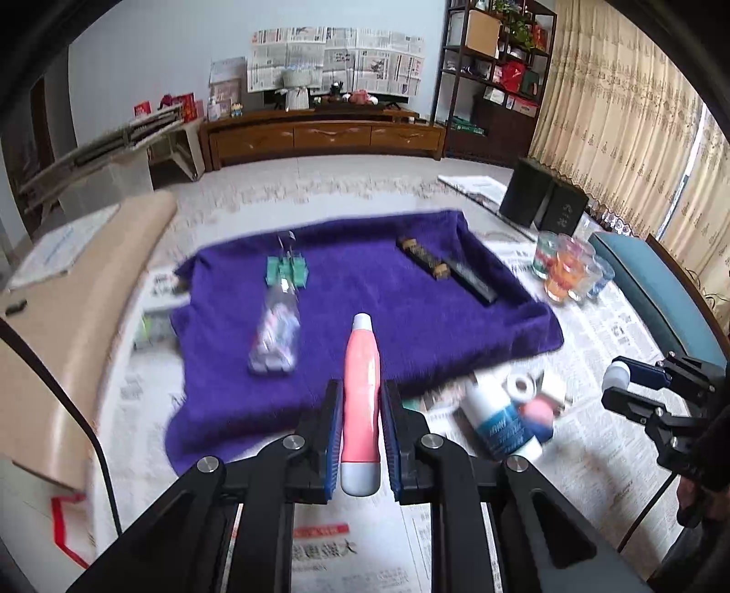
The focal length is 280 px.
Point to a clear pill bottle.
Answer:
[274,333]

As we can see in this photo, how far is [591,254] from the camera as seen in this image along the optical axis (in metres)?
0.32

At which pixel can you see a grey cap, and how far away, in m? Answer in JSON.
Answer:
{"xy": [360, 480], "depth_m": 0.098}

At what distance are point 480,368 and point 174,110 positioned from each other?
1850mm

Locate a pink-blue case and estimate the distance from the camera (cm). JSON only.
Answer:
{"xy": [539, 411], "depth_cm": 19.1}

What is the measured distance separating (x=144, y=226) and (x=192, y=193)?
4.797 ft

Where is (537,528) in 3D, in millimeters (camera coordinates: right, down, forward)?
(41, 49, 41)

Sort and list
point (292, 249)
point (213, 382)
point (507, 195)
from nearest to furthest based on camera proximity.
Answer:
point (213, 382) < point (292, 249) < point (507, 195)

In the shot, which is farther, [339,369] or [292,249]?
[292,249]

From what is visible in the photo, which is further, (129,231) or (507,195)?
(507,195)

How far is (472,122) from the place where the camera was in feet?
6.67

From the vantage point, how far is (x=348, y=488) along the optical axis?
0.10m

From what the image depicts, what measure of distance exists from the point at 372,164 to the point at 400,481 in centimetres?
201.0

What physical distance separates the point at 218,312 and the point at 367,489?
8.42 inches

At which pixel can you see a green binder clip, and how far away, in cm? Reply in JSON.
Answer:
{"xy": [286, 270], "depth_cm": 28.1}

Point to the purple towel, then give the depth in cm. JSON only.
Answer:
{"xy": [365, 292], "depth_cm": 28.5}

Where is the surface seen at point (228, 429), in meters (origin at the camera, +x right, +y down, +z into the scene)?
(-0.089, 0.076, 0.165)

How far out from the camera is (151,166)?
1401 mm

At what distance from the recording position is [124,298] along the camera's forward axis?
25.6 centimetres

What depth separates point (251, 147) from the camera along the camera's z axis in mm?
1603

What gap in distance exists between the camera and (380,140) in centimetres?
179.1

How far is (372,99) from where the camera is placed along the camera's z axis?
5.096ft

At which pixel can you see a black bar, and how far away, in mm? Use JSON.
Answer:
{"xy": [472, 278], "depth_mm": 300}
